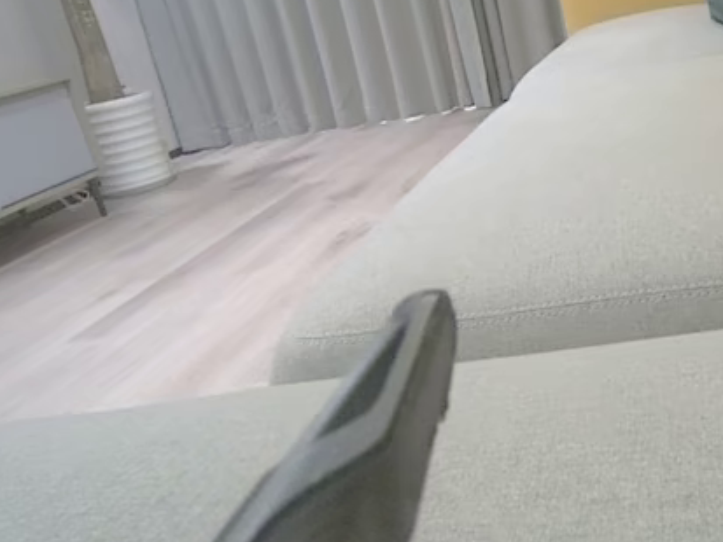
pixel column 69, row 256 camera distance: 2.94 meters
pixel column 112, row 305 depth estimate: 2.28 meters
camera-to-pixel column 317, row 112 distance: 4.20 meters
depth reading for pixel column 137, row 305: 2.22 meters
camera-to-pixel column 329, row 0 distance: 4.00 meters
